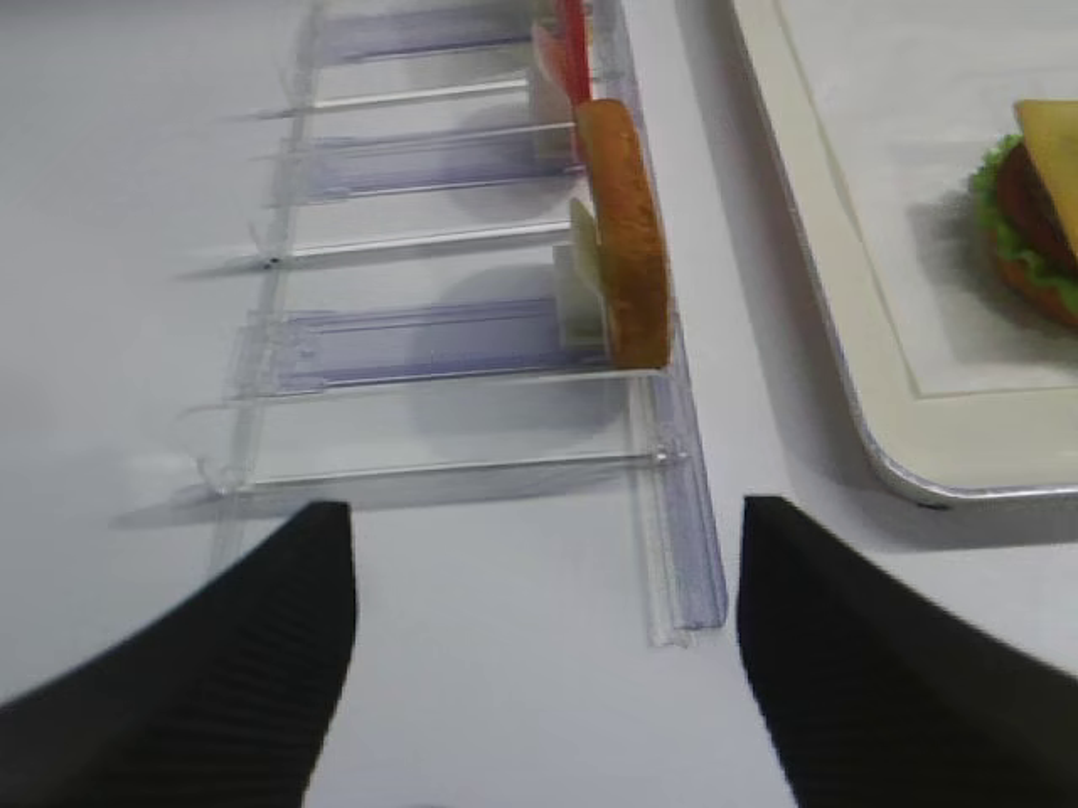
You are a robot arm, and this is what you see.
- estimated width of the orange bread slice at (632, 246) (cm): 1.8
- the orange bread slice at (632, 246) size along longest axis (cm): 9.4
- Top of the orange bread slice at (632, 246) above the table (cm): 9.3
